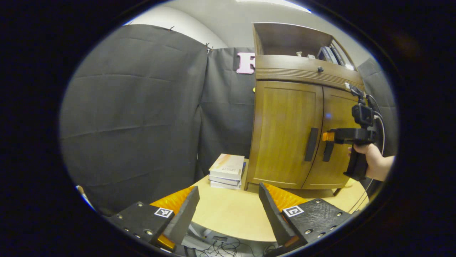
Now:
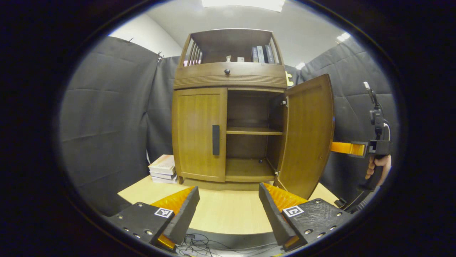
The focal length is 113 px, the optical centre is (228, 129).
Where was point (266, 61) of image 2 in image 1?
[339, 64]
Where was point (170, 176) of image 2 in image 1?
[236, 182]
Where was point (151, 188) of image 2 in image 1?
[209, 194]
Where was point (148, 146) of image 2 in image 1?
[200, 142]
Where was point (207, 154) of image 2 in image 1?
[294, 159]
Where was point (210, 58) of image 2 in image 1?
[274, 51]
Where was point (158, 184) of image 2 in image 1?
[217, 190]
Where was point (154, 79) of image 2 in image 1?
[207, 70]
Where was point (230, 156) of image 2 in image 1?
hidden
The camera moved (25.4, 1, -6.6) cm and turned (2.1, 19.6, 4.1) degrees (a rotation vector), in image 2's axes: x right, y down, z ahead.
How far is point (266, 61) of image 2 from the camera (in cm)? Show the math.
Match in image 1: (339, 64)
Lens distortion: too large to triangulate
Depth ≈ 61.2 cm
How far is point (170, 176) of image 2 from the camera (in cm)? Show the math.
Match in image 1: (236, 182)
Lens distortion: too large to triangulate
Depth ≈ 61.4 cm
